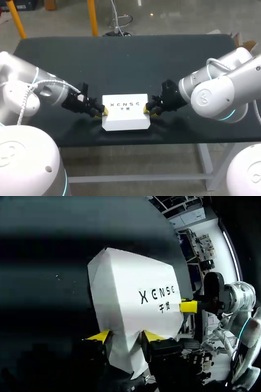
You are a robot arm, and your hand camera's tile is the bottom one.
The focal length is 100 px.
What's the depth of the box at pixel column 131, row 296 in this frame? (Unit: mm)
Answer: 106 mm
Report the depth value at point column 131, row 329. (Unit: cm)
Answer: 10.0 cm
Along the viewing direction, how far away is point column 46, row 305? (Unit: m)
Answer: 0.078 m
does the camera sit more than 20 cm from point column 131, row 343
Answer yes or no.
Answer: No
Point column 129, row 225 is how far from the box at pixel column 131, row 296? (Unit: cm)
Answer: 19.4 cm
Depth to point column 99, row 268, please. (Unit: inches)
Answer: 4.1 in
